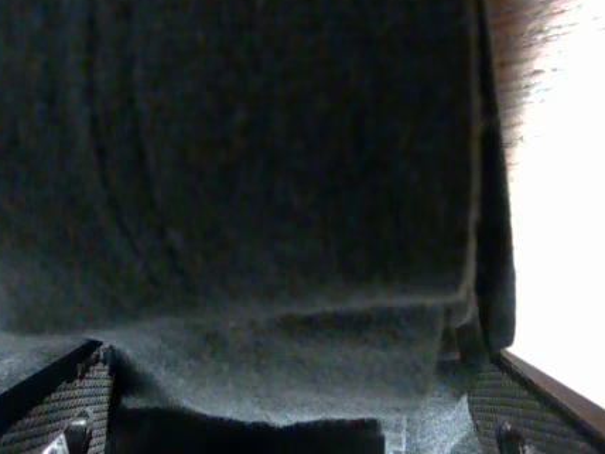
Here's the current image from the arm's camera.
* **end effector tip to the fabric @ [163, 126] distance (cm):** 5.5
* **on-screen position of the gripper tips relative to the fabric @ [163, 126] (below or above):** below
